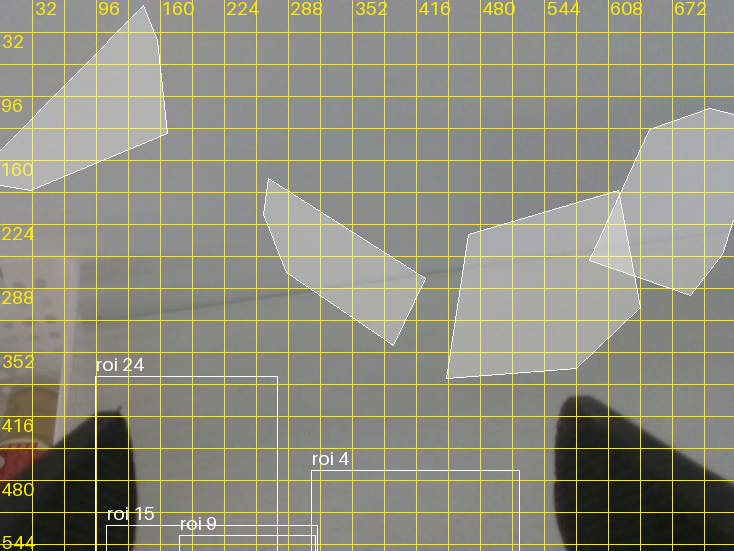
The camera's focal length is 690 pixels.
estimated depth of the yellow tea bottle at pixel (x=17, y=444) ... 46 centimeters
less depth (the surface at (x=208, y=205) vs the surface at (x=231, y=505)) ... the surface at (x=231, y=505)
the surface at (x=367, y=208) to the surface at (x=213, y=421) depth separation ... 10 centimeters
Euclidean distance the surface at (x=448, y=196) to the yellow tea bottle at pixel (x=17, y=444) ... 43 centimeters
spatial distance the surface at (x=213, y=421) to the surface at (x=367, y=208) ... 25 centimeters
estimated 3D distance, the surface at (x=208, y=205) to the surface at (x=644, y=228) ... 48 centimeters
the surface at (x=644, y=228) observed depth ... 78 centimeters
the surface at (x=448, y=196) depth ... 68 centimeters
